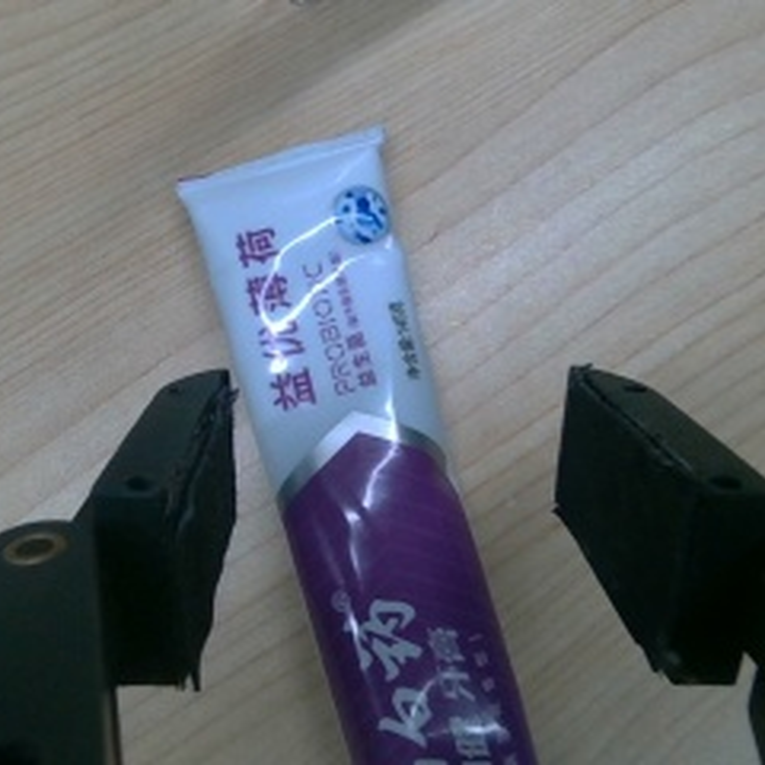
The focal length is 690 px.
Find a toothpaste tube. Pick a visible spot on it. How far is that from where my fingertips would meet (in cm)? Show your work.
Where the fingertips would meet: at (384, 428), depth ≈ 11.4 cm
Toothpaste tube: at (288, 215), depth ≈ 14.2 cm
Forward = object depth − fingertip depth = 14.2 − 11.4 = 2.8 cm
Right of the fingertips ≈ -1.7 cm
Down from the fingertips ≈ -4.2 cm
Distance = √(forward² + right² + down²) = √(2.8² + (-1.7)² + (-4.2)²) = 5.3 cm
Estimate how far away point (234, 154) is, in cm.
15.9
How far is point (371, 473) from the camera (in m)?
0.13
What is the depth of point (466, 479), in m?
0.14
